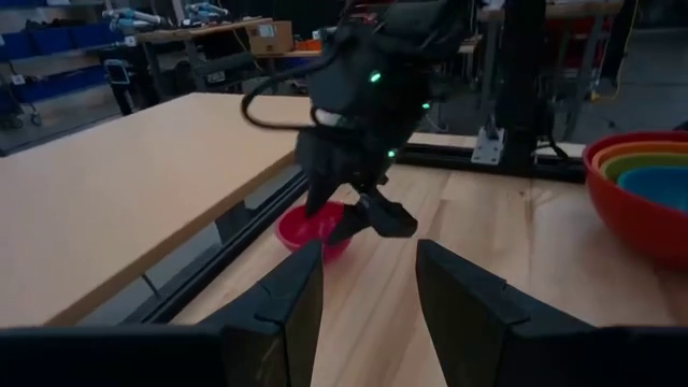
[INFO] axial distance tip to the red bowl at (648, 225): 24.8 centimeters
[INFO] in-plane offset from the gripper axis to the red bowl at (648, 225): 32.0 centimeters right and 10.2 centimeters down
